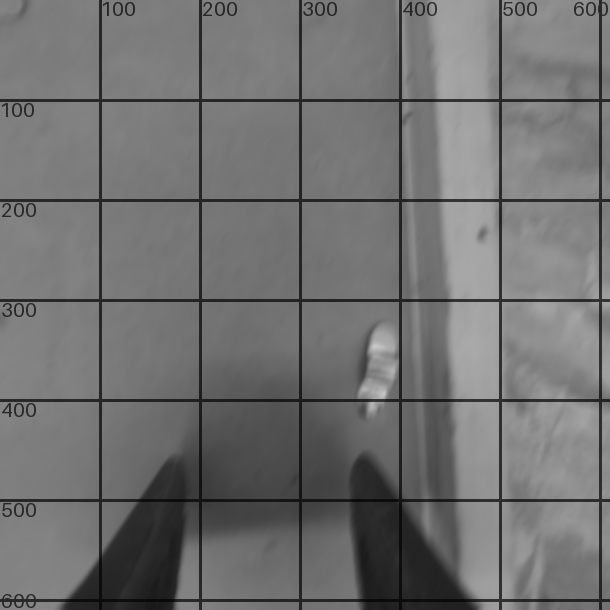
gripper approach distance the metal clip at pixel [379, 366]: 0.02 meters
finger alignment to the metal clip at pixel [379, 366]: right by 0.03 meters, up by 0.02 meters
